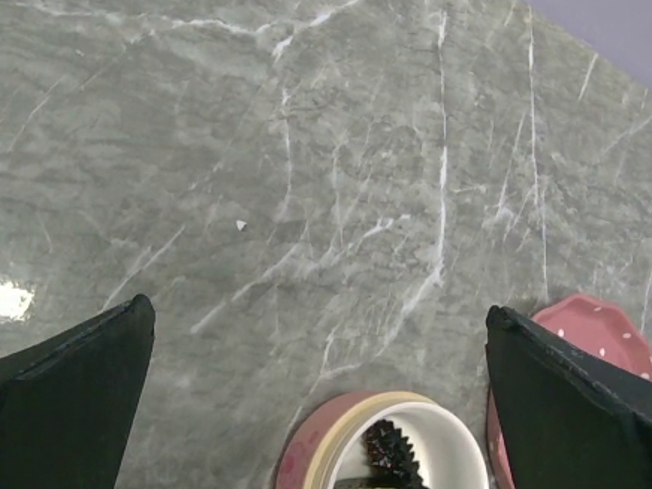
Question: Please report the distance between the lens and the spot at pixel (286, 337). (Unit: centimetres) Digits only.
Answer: 34.3

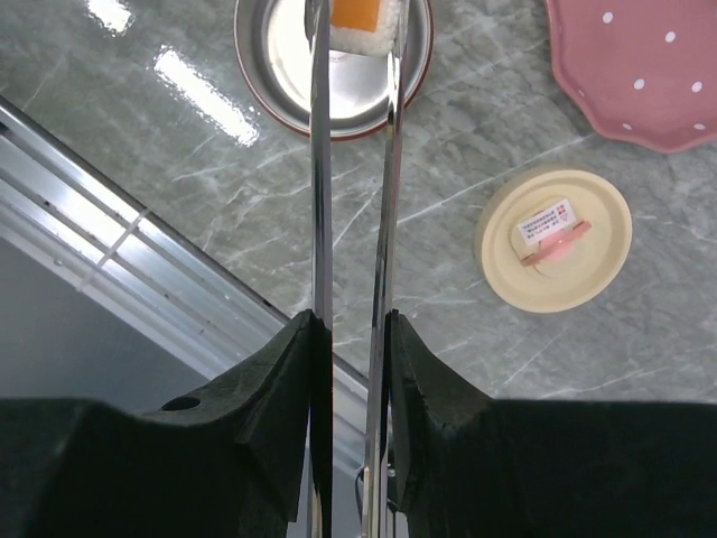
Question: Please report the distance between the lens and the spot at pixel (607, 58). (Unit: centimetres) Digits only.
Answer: 29.4

